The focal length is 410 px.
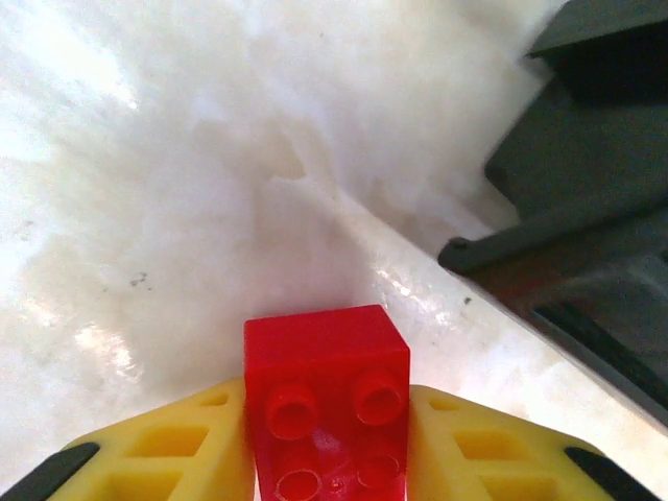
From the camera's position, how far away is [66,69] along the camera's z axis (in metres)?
0.075

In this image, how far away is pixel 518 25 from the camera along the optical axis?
9.3 centimetres

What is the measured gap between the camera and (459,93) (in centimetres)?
9.4

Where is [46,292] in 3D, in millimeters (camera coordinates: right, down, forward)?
(-58, 8, 85)

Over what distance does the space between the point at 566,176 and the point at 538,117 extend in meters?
0.024

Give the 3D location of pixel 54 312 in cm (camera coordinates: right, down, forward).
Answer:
(-5.8, 1.2, 8.6)

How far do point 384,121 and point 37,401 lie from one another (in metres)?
0.100

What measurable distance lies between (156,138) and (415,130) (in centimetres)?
5.6

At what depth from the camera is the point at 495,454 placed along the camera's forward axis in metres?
0.071

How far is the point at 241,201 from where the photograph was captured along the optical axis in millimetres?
89

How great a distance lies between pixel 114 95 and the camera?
0.255 feet

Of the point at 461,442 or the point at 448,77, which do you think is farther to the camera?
the point at 448,77

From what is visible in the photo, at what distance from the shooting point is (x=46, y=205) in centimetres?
8.0

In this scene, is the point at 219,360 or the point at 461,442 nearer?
the point at 461,442

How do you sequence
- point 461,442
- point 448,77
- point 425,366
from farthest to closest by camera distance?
point 425,366, point 448,77, point 461,442

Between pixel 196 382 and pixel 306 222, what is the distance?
1.84 inches

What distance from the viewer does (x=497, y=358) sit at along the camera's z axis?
120 millimetres

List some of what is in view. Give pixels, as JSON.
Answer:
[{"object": "black bin", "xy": [585, 198]}]
